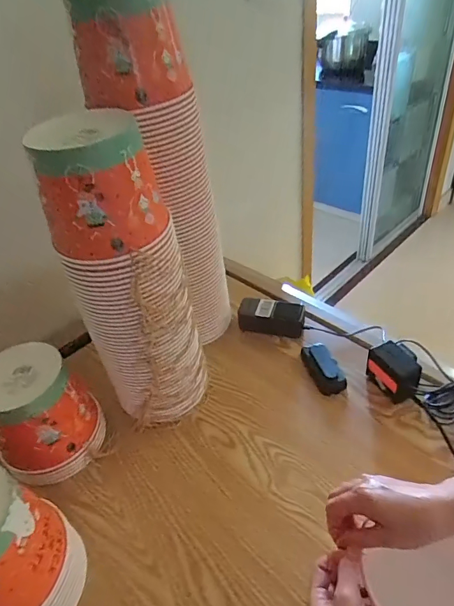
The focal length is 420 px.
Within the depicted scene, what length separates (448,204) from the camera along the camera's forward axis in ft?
8.130

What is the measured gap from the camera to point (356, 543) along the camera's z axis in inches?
16.45

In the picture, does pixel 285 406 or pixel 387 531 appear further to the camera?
pixel 285 406

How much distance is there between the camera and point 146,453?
2.227ft

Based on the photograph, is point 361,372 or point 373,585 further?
point 361,372

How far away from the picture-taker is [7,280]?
83.7 centimetres

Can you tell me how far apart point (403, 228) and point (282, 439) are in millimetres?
2052

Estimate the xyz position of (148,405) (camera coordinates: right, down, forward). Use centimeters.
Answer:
(-12.9, 16.9, 70.0)

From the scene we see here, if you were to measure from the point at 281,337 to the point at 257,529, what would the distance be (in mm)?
361

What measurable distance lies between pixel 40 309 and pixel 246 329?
42.7 cm

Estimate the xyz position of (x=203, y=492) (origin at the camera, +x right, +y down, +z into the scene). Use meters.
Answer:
(-0.034, 0.279, 0.626)

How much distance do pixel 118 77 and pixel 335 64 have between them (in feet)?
6.950

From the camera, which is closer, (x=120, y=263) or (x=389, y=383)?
(x=120, y=263)

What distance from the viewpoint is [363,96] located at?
6.639 ft

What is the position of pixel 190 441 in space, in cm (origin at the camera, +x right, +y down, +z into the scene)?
(-5.9, 22.6, 69.3)

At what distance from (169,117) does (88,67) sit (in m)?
0.117

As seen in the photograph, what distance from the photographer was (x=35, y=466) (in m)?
0.637

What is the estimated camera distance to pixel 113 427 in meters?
0.718

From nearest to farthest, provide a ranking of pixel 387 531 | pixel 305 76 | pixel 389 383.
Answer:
pixel 387 531, pixel 389 383, pixel 305 76

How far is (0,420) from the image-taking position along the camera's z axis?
57.7cm

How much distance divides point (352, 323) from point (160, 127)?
53.0 centimetres

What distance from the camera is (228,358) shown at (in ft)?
2.707

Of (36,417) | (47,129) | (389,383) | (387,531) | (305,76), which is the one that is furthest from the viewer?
(305,76)
